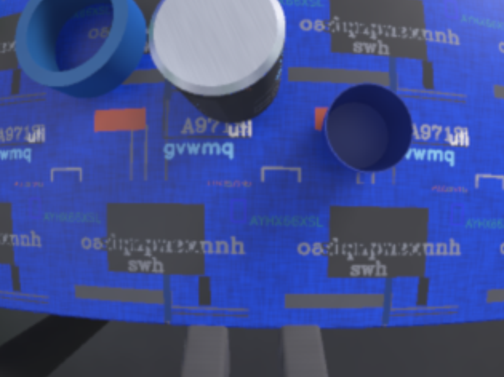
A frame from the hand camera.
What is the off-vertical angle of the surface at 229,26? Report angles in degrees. 90
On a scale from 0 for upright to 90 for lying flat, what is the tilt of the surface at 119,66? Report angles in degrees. 0
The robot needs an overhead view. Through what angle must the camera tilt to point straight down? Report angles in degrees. 3
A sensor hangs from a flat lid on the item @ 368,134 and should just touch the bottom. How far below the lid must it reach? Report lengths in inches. 1.8
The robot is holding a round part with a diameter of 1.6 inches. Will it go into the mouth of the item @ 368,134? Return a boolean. true
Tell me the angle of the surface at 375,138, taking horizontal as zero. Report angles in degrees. 0
